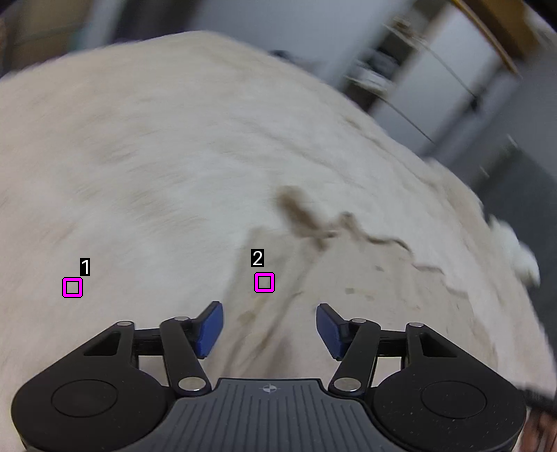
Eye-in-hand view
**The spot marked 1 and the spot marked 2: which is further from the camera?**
the spot marked 2

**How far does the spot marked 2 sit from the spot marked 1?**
164 mm

